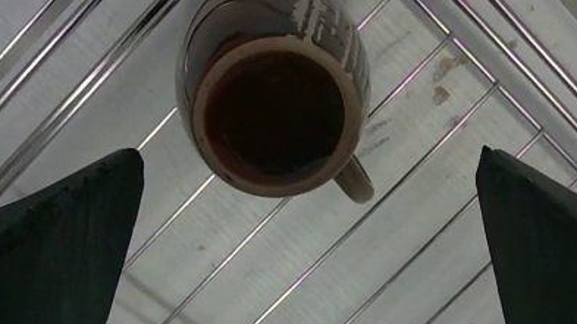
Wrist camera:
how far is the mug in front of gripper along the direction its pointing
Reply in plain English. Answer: 2.0 cm from the fingertips.
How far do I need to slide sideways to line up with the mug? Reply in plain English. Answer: Approximately 0.7 cm left.
